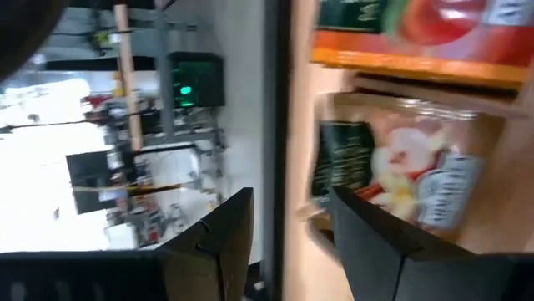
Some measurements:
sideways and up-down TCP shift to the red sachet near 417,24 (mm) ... right by 38, then up by 65
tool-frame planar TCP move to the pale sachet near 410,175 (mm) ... right by 45, then up by 11
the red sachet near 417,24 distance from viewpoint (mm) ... 86
